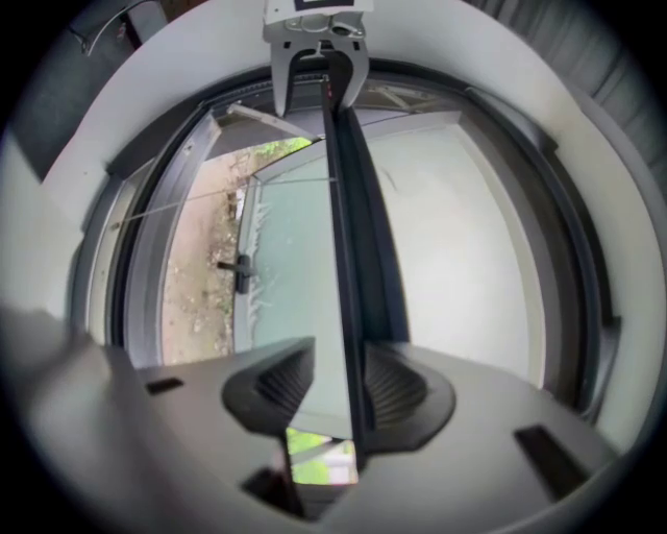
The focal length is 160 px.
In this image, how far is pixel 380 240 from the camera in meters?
0.117

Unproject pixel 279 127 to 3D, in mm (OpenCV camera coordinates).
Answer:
(-173, -413, 378)

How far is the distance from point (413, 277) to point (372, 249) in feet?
0.733

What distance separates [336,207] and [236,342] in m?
0.453

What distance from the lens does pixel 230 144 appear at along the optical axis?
0.454m

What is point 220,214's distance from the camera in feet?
4.656

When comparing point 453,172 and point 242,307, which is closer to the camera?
point 453,172

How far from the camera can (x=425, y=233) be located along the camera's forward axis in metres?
0.307

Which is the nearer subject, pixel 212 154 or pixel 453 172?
pixel 453 172

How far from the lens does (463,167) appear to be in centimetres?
30.5

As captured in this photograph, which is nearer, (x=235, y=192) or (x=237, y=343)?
(x=237, y=343)

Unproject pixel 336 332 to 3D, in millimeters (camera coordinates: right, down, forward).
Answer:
(-1, 155, 331)

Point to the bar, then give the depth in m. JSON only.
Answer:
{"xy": [343, 210], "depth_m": 0.133}

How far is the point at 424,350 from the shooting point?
74 mm

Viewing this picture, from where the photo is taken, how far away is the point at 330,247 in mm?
382

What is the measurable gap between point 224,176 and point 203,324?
162.7 cm

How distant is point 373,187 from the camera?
12.7cm

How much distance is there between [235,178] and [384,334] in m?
2.285
